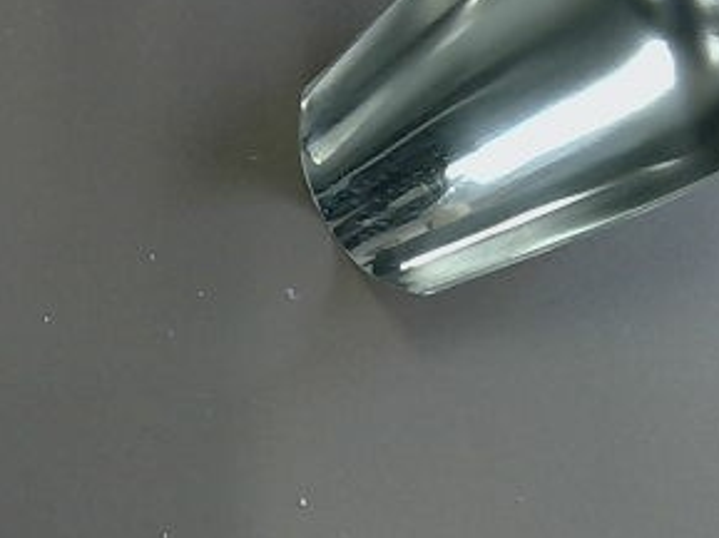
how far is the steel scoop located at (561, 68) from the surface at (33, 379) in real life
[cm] 18
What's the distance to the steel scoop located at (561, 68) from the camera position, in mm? 323
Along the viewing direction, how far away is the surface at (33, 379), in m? 0.35
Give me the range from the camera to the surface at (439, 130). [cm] 33
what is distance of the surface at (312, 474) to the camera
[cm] 34
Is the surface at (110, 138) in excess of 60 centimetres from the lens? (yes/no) No
